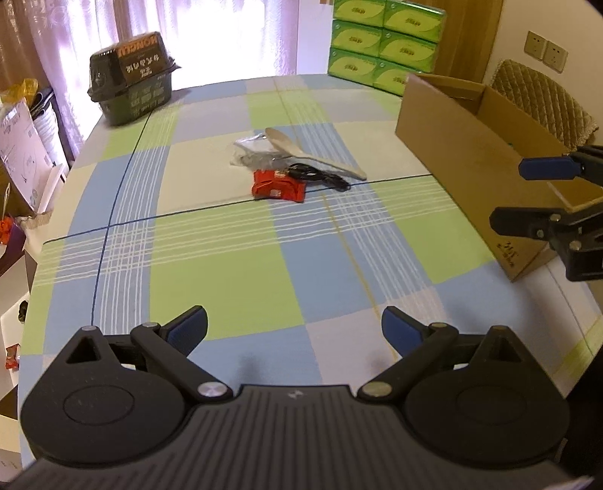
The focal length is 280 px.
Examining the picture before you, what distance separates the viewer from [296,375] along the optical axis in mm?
222

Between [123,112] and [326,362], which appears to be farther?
[123,112]

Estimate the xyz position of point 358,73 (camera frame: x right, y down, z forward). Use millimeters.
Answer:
(147, -426, 599)

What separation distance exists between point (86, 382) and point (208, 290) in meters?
0.22

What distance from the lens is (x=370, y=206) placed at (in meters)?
0.35

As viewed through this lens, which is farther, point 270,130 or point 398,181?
point 398,181

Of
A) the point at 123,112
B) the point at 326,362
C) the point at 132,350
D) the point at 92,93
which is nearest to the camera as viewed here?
the point at 132,350

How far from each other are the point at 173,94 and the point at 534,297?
2.603ft

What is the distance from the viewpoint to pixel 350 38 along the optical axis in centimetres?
54.4

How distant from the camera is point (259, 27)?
1.09m

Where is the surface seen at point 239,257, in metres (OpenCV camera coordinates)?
(-0.063, 0.012, 0.296)

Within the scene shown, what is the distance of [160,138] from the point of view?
437 millimetres

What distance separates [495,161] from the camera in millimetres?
269

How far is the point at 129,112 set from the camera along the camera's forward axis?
449 mm

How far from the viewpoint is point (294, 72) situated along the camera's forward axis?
130.3cm

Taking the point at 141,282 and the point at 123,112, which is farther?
the point at 123,112

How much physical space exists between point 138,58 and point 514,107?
715 millimetres

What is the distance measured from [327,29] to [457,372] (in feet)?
4.60

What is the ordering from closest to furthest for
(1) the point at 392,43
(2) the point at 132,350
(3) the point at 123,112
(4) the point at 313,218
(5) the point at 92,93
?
(2) the point at 132,350, (4) the point at 313,218, (5) the point at 92,93, (3) the point at 123,112, (1) the point at 392,43

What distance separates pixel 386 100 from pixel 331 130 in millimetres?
223

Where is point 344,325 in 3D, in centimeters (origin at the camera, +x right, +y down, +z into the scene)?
(4.2, 7.3, 25.3)

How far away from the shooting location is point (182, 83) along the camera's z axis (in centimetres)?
119.2

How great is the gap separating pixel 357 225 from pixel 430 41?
497 millimetres
